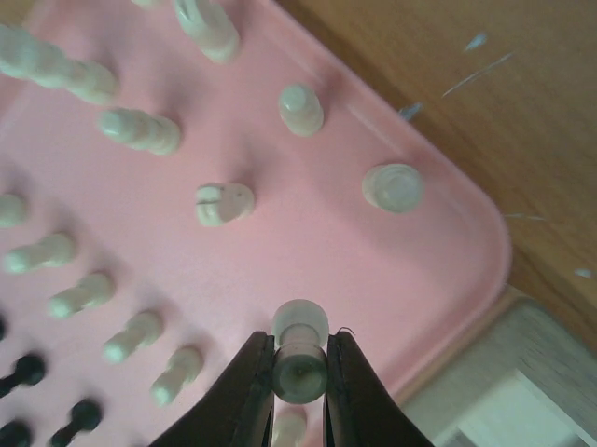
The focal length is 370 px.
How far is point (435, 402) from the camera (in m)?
0.142
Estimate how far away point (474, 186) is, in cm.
14.1
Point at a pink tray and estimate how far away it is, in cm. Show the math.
Position in the image: (409, 278)
Edge pixels: (25, 223), (503, 223)
Apparent size = 503 - 25 = 478 px
True size ≈ 21.5 cm
Depth = focal length · true size / apparent size = 370 · 21.5 / 478 = 16.6 cm
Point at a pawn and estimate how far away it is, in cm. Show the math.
Position in the image: (144, 328)
Edge pixels: (104, 355), (160, 318)
Apparent size = √((160 - 104)² + (355 - 318)²) = 67 px
True size ≈ 2.9 cm
Depth = focal length · true size / apparent size = 370 · 2.9 / 67 = 16.0 cm
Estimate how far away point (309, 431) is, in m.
0.171
